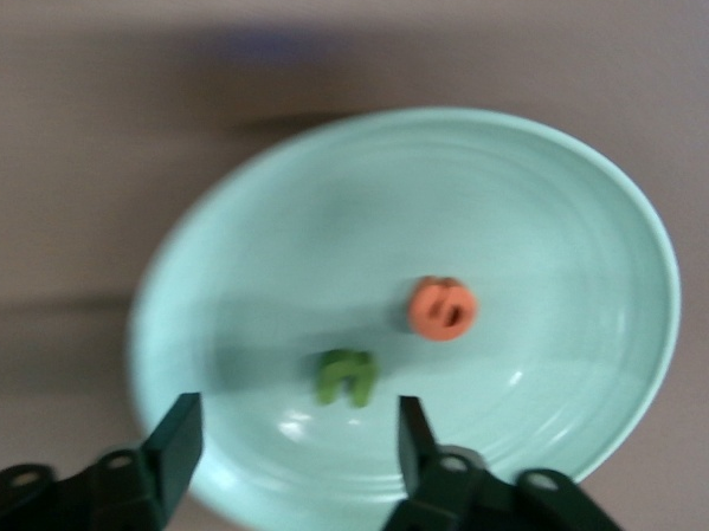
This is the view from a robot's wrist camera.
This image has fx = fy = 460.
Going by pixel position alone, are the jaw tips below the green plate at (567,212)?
yes
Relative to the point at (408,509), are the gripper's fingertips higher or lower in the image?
higher
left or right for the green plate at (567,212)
right
